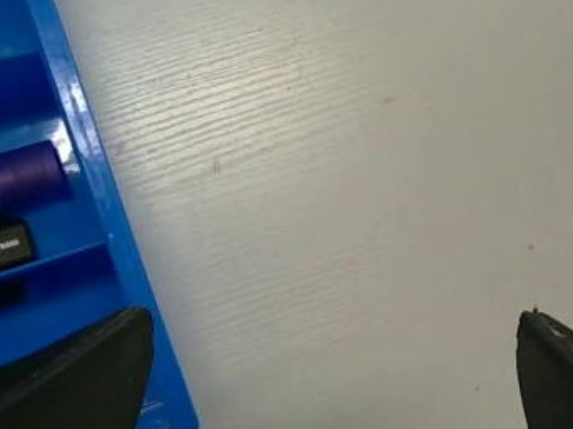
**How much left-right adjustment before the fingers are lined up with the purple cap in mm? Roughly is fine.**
Left: 148 millimeters.

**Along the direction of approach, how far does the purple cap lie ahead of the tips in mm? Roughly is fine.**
Approx. 133 millimeters.

